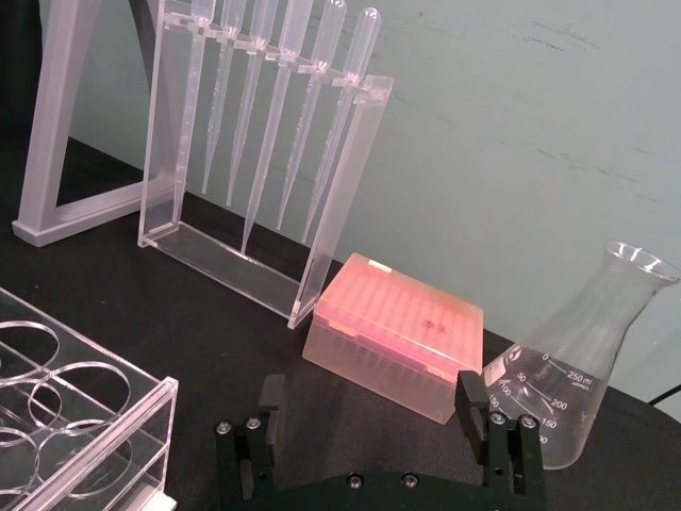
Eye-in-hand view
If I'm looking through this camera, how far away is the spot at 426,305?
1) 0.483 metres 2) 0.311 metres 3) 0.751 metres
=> 2
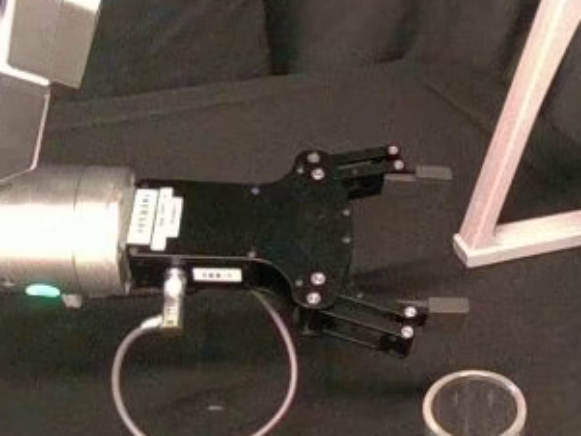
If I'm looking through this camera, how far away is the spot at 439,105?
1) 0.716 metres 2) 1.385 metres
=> 1
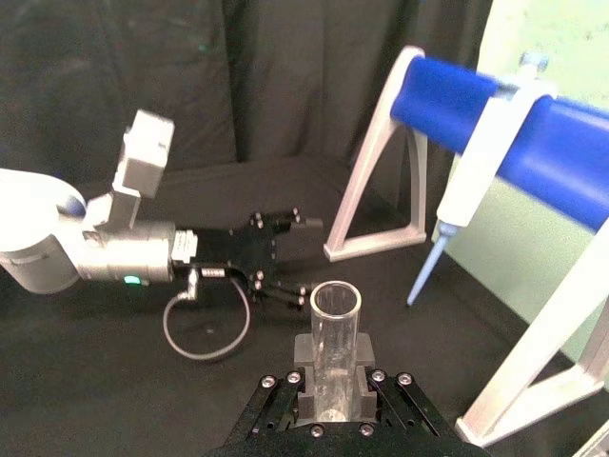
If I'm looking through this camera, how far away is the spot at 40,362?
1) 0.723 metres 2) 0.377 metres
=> 2
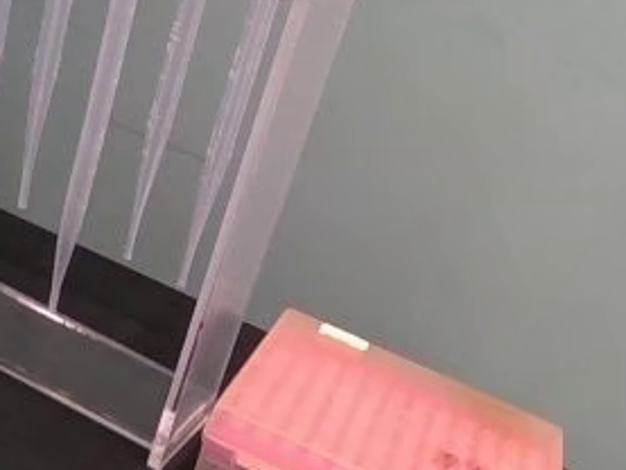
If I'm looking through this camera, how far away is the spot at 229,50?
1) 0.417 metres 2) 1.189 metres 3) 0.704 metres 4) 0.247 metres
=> 3
